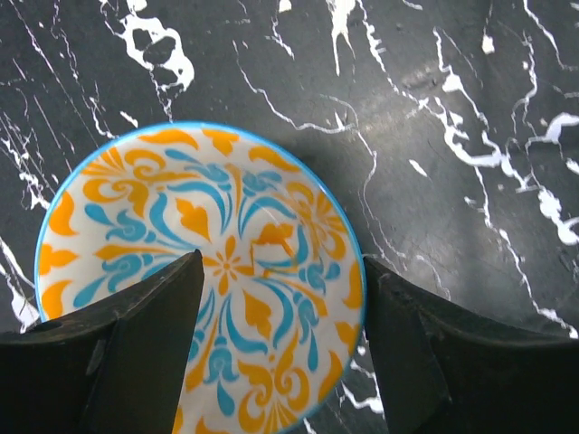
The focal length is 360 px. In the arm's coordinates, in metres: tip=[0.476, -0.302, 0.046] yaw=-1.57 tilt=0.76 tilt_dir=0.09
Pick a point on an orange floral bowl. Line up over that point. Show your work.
Orange floral bowl: pixel (169, 190)
Spot straight below the gripper: (281, 257)
Error right in the image ≈ -0.048 m
Error up in the image ≈ 0.031 m
Image right, in the arm's axes = (cos(yaw), sin(yaw)) = (cos(-1.57), sin(-1.57)) = (0.001, -1.000)
Image up, in the arm's axes = (-sin(yaw), cos(yaw)) = (1.000, 0.001)
Move = error right · image right + error up · image up = -0.048 · (0.001, -1.000) + 0.031 · (1.000, 0.001) = (0.031, 0.048) m
Target = tip + move = (0.476, -0.302) + (0.031, 0.048) = (0.507, -0.254) m
Length of the move = √(0.031² + 0.048²) = 0.057 m
Lined up already (within 0.02 m)? 0.057 ≥ 0.02, so no
